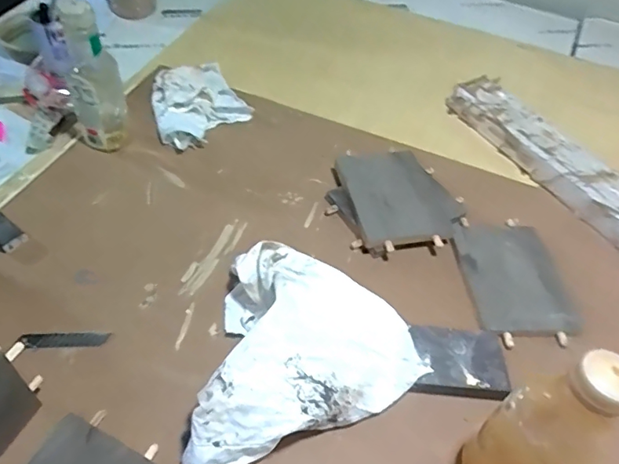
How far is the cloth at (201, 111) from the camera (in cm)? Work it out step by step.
Edge pixels: (162, 142), (244, 101)
Physical span ≈ 14.5 cm
Apparent span = √((244 - 162)² + (142 - 101)²) = 92 px
Focal length ≈ 510 px
Distance = focal length × physical span / apparent span = 510 × 14.5 / 92 = 80.4 cm
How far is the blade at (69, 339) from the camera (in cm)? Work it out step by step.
Edge pixels: (16, 341), (107, 339)
Physical span ≈ 9.8 cm
Apparent span = √((107 - 16)² + (341 - 339)²) = 91 px
Distance = focal length × physical span / apparent span = 510 × 9.8 / 91 = 54.9 cm
